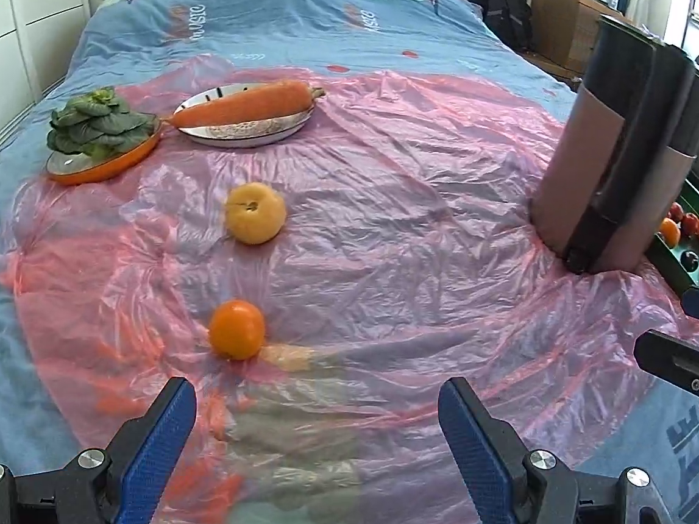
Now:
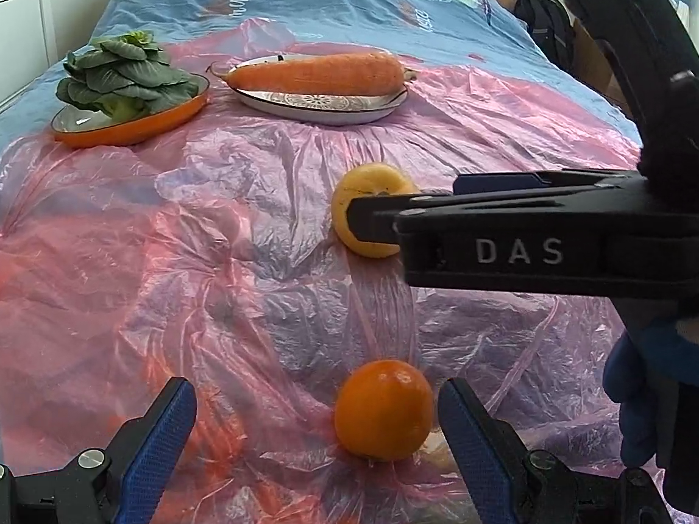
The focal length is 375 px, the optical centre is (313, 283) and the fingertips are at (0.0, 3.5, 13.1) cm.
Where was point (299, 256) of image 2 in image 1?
[205, 247]
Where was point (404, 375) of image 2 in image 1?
[241, 307]
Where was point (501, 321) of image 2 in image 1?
[330, 277]
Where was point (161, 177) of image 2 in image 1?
[123, 206]
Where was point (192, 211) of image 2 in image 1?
[142, 226]
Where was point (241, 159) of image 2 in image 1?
[176, 187]
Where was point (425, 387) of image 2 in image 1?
[256, 315]
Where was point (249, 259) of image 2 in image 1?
[175, 253]
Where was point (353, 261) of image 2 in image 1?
[238, 248]
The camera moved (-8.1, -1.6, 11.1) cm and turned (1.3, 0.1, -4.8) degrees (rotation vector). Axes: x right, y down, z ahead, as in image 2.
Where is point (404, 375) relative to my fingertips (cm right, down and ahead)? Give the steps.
Match in image 1: (241, 307)
Lens distortion: small
Without the rotation = (241, 307) rotated by (-1.3, -0.1, 4.8) degrees = (238, 309)
Disparity in x = 238 - 404 = -166 px
Pixels from centre = 238 - 313 = -75 px
Depth = (focal length · move right - pixels from centre · move ahead) / disparity = (375 · (-8.1) - (-75) · 11.1) / (-166) = (-3037.5 - (-832.5)) / (-166) = -2205 / (-166) = 13.3 cm
Right of the camera ≈ 3.4 cm
Down from the camera ≈ 3.4 cm
Offset = (right, down, depth) - fingertips = (3.4, 3.4, 13.3) - (0.0, 3.5, 13.1) = (3.4, -0.1, 0.2) cm
Between the fingers? maybe
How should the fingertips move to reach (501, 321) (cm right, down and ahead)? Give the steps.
Match in image 1: (330, 277)
Lens distortion: too large to triangulate
Depth by eye ≈ 17.3 cm
Right of the camera ≈ 9.6 cm
Down from the camera ≈ 1.9 cm
Offset = (right, down, depth) - fingertips = (9.6, 1.9, 17.3) - (0.0, 3.5, 13.1) = (9.6, -1.6, 4.2) cm
Between the fingers? no
